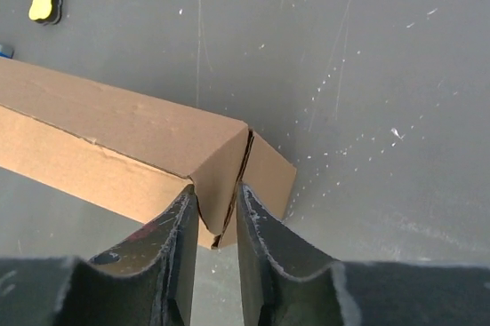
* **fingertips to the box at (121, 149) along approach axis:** 3.0 cm
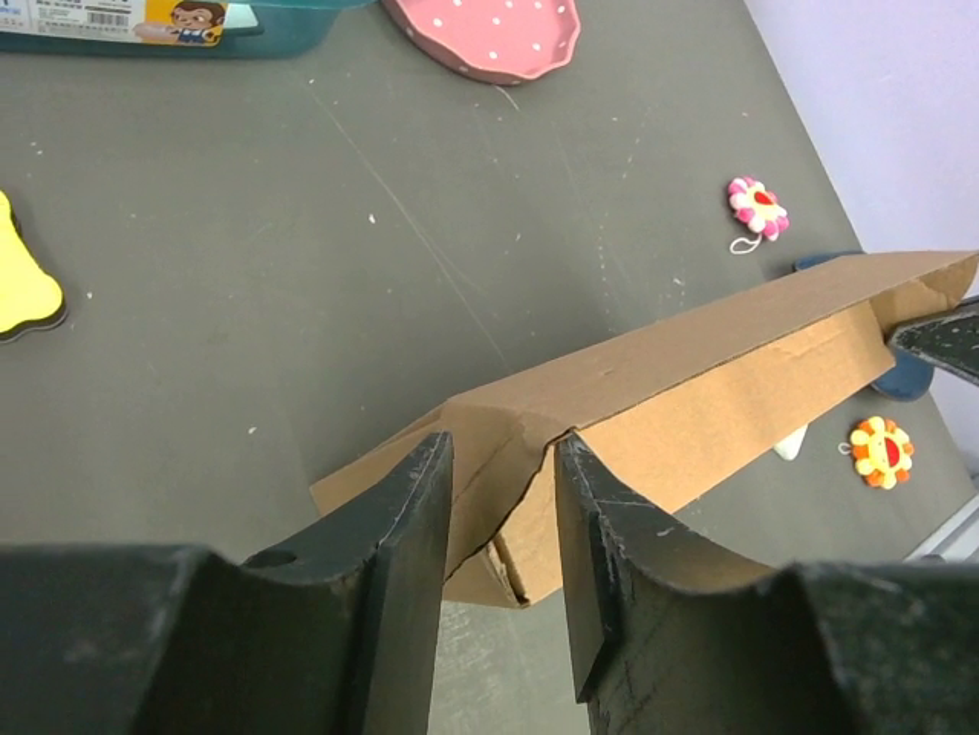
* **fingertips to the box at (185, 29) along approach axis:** 27.7 cm
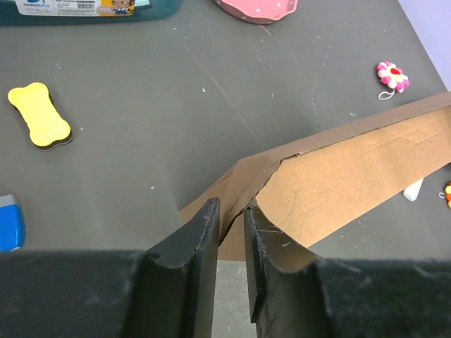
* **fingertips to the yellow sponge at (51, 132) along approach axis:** 13.3 cm
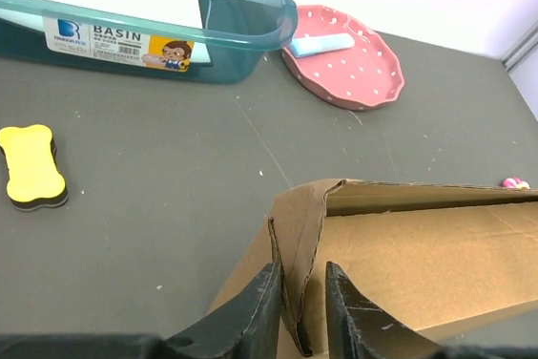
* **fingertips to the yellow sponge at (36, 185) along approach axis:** 12.4 cm
